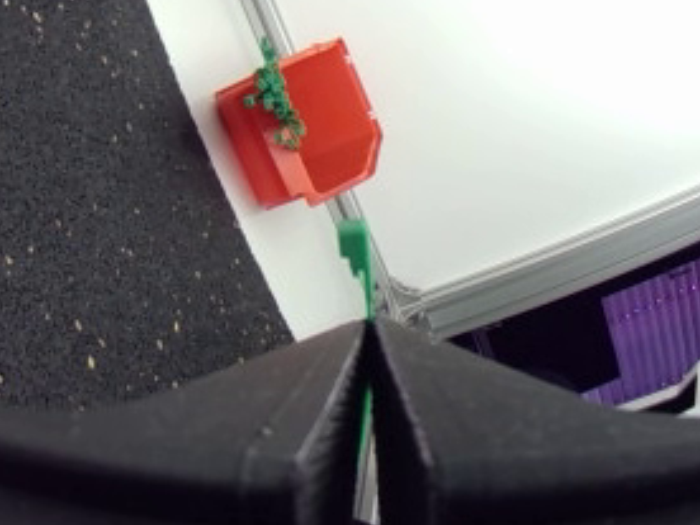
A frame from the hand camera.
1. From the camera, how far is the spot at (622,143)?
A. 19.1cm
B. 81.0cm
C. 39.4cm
B
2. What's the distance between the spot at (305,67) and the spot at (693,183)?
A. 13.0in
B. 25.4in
B
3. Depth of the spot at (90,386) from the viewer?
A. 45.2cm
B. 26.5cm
B
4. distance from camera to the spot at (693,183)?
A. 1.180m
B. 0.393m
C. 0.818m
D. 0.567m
C
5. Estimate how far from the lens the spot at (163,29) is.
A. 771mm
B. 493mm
B
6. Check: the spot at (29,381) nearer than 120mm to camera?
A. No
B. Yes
A
